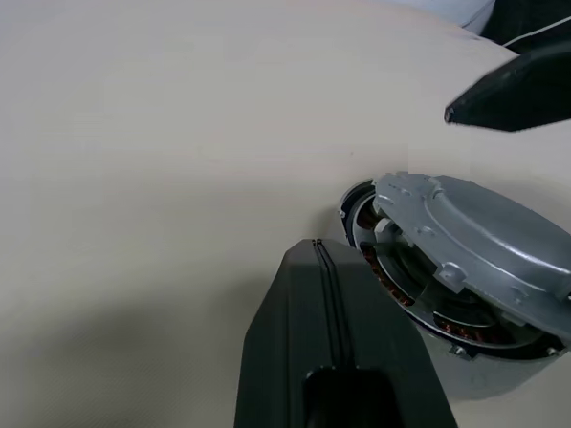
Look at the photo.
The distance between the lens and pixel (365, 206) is 15.1 cm.
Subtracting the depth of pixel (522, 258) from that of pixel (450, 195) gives 2.1 cm.
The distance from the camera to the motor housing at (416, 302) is 11.8 cm.
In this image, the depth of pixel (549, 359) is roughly 11.5 cm.
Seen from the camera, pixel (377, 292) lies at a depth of 6.9 cm.
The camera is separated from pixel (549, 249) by 12.0 cm.
